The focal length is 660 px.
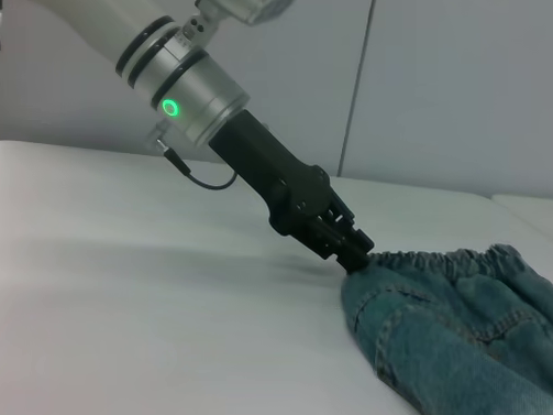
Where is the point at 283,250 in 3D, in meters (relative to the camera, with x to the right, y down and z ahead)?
(0.006, 0.037, 0.570)

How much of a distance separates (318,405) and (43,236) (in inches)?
10.50

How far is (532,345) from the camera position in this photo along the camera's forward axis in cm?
39.3

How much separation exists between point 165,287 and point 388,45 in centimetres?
45.9

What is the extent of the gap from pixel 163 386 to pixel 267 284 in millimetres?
157

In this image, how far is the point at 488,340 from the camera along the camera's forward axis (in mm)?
412

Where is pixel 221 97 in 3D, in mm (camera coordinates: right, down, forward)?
(-37, -74, 448)

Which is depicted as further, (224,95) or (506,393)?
(224,95)

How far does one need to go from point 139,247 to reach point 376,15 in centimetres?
42.0

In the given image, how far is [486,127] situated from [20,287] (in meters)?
0.617

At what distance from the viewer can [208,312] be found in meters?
0.441

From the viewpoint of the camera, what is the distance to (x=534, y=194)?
89.3 centimetres

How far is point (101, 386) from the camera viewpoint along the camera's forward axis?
0.347m

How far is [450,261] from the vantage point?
473 mm

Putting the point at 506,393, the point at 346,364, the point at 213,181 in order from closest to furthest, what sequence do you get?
the point at 506,393, the point at 346,364, the point at 213,181

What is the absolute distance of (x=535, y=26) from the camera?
800mm

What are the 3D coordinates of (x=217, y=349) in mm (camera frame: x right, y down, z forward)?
(-35, 84, 399)

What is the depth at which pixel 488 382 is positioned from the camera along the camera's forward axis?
328 mm

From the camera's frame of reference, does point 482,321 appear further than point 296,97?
No

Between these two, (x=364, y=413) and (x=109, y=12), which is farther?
(x=109, y=12)

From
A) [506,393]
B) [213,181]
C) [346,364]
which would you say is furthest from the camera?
[213,181]

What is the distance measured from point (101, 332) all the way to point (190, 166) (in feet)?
1.323

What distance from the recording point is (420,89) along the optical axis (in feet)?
2.678
